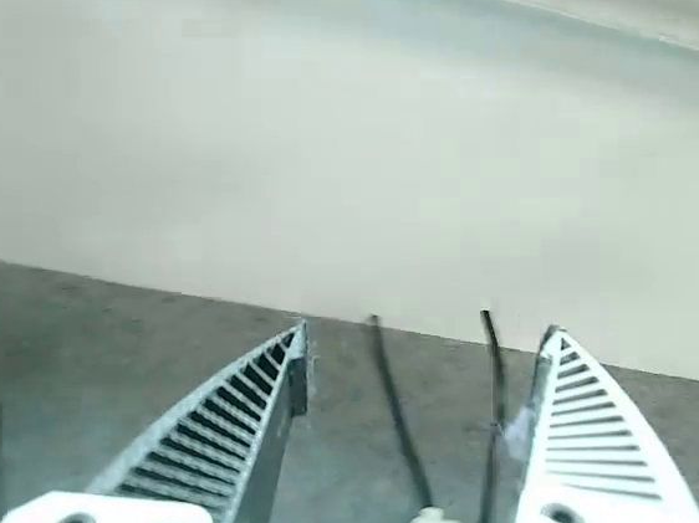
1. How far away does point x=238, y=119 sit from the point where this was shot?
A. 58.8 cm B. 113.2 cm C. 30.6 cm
C
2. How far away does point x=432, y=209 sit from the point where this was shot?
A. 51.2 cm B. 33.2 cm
B
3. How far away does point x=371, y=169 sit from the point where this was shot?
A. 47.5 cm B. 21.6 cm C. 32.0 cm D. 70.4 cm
C
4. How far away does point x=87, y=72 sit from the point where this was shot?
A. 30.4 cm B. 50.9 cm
A
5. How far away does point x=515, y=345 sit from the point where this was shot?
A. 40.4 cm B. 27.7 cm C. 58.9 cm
A
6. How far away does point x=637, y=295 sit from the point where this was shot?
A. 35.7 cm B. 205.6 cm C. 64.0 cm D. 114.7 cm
A
